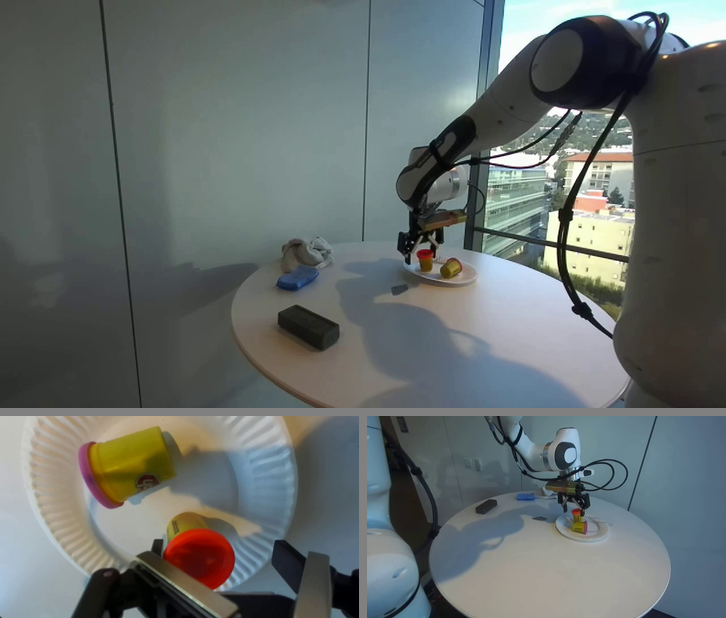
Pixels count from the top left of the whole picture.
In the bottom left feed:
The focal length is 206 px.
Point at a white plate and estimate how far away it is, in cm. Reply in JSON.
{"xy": [266, 472], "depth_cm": 15.2}
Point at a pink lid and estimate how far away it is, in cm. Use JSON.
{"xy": [86, 474], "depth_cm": 12.8}
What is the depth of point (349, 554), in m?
0.186
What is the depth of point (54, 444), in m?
0.164
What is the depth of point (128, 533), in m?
0.207
